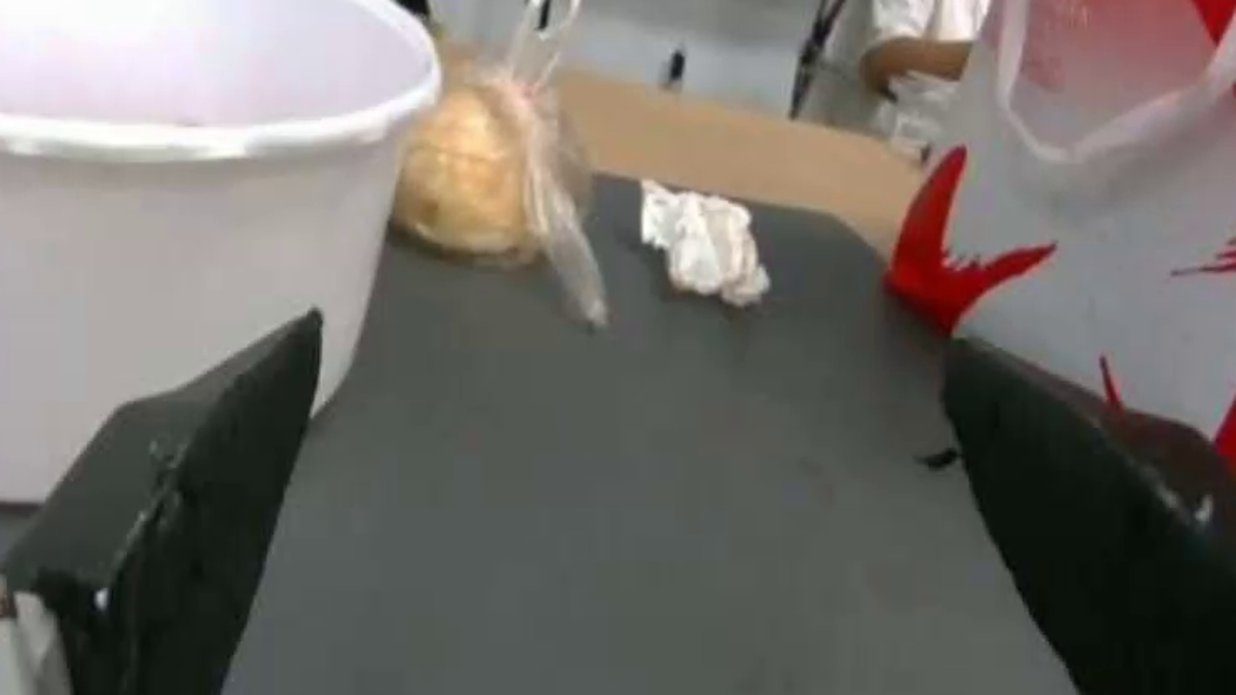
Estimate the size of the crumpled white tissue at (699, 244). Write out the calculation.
Actual size ≈ 6.5 cm
Edges: (641, 231), (760, 259)
Size in pixels = sqrt((760 - 641)^2 + (259 - 231)^2) = 122 px
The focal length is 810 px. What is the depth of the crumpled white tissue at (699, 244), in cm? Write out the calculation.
Distance = focal length * actual size / size in pixels = 810 * 6.5 / 122 = 43.2 cm
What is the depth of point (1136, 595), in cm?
8.6
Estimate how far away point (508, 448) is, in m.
0.300
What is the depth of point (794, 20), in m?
3.357
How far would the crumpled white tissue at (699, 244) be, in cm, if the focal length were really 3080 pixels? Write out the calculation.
Distance = focal length * actual size / size in pixels = 3080 * 6.5 / 122 = 164.1 cm
